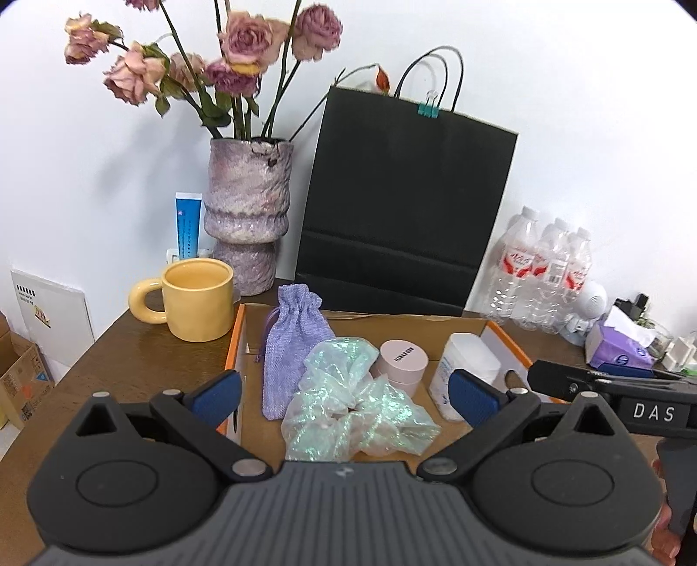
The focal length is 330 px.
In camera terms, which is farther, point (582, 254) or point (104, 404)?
point (582, 254)

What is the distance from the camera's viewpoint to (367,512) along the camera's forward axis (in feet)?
0.153

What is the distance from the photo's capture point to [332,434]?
0.835 ft

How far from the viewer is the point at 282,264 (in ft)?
1.894

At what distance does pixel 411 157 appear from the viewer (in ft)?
1.249

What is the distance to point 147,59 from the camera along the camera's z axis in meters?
0.234

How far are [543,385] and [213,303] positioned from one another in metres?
0.348

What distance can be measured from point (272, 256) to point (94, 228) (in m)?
0.468

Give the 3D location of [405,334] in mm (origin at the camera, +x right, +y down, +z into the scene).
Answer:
(76, 52, 404)

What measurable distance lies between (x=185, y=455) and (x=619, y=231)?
0.794 meters

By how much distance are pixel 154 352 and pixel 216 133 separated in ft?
0.985

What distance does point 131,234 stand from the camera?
576 mm

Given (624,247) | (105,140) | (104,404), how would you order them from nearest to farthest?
(104,404) → (105,140) → (624,247)

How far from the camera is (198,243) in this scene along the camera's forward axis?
1.685ft

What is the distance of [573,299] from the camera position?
21.11 inches

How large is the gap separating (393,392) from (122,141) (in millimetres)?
661

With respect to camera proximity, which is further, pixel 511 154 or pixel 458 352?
pixel 511 154

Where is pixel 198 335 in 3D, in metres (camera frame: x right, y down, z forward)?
(-0.183, 0.053, 0.376)

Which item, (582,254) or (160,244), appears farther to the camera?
(160,244)

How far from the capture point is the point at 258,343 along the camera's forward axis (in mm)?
373

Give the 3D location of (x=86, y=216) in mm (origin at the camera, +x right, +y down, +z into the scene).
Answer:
(-598, -176, 559)

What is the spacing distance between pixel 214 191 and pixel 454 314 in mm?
390

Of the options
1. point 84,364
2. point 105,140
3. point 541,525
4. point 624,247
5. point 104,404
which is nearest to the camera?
point 541,525
